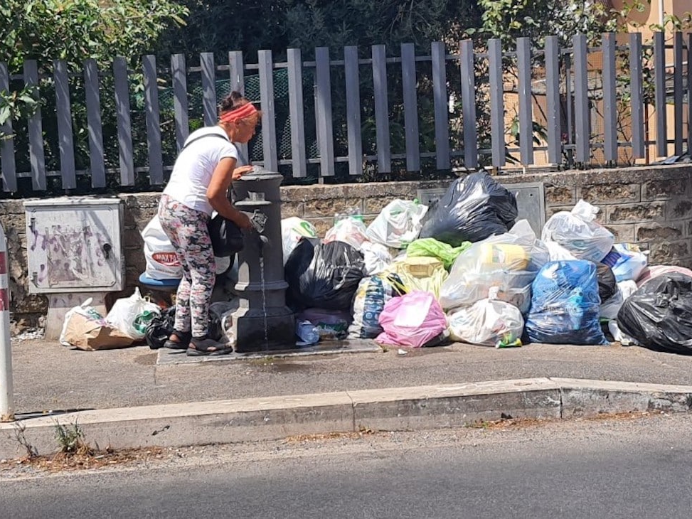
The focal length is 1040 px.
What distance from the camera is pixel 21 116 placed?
8.48 m

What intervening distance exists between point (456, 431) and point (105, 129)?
15.5ft

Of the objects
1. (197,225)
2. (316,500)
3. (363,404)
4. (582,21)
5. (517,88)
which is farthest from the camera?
(582,21)

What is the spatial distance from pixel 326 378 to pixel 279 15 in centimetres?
521

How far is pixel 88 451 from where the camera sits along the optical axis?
5423 millimetres

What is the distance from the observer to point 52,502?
15.4 feet

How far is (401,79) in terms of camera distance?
927 centimetres

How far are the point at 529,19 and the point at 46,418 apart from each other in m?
6.84

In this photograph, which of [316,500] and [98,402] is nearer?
[316,500]

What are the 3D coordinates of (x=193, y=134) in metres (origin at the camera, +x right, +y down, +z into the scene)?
(-1.02, -0.84, 7.02)

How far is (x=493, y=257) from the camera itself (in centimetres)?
754

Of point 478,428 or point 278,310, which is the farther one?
point 278,310

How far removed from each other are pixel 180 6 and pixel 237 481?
600 centimetres

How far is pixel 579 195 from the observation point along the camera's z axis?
862cm

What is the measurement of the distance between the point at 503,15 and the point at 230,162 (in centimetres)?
472

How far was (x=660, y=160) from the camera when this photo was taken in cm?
941

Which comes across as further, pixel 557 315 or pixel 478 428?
pixel 557 315

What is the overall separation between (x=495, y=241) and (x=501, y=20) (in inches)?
140

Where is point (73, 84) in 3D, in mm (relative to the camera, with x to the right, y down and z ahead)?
(-2281, -1468, 8788)

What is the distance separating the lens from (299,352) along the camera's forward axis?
7.23 metres

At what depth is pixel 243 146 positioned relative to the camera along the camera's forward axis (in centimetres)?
867

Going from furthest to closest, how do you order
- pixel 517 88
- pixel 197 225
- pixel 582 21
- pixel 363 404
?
pixel 582 21, pixel 517 88, pixel 197 225, pixel 363 404

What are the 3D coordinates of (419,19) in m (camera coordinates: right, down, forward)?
(0.74, -2.44, 10.56)
